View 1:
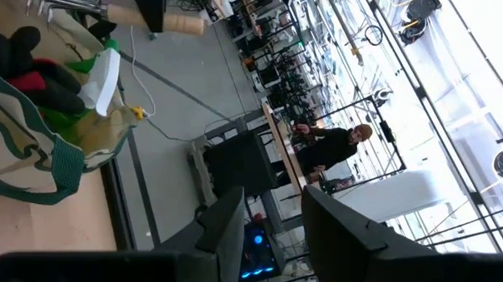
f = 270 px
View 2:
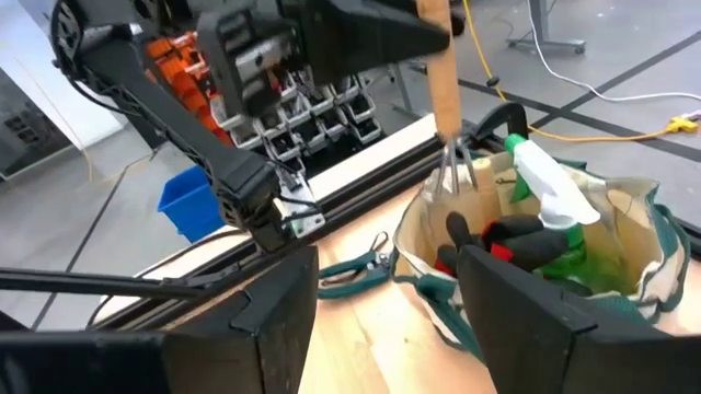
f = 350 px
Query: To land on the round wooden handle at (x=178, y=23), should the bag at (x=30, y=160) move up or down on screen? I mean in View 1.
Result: up
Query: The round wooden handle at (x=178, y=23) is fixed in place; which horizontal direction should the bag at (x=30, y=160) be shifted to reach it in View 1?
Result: right
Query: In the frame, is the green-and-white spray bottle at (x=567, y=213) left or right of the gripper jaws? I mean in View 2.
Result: right
